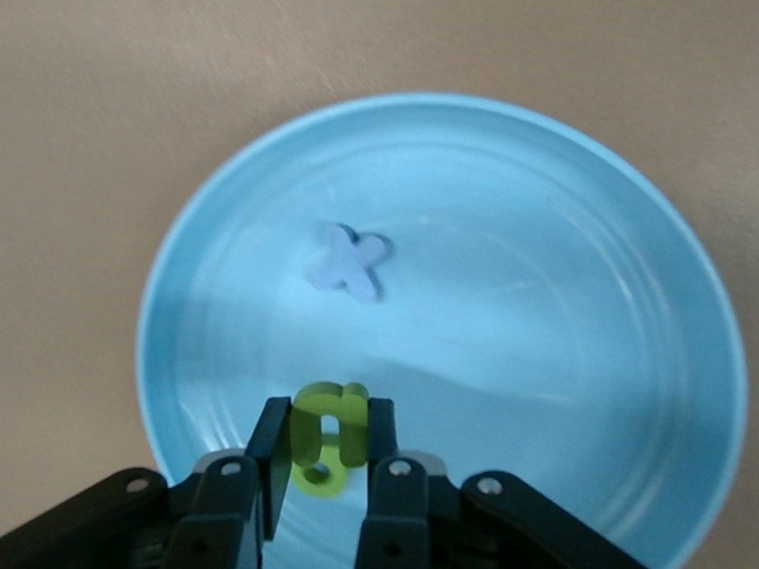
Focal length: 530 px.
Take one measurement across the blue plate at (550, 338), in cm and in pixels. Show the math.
True span ≈ 18.7 cm
Edges: (157, 258), (743, 365)
Span in the image = √((743 - 157)² + (365 - 258)²) = 596 px
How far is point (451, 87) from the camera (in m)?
0.180
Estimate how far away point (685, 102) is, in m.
0.169
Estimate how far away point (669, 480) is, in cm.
17.4
